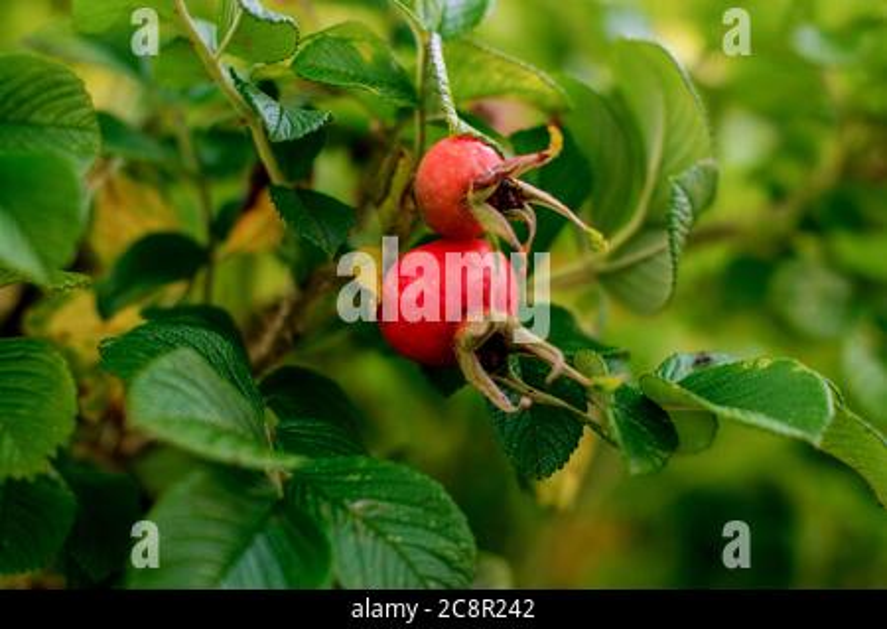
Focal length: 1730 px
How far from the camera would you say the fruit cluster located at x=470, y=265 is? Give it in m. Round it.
0.31 m.
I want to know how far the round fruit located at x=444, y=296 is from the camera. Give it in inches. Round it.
12 in.
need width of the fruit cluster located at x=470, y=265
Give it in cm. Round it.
4 cm.
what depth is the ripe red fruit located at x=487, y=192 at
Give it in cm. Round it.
31 cm.
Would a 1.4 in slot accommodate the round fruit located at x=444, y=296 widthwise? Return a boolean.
True
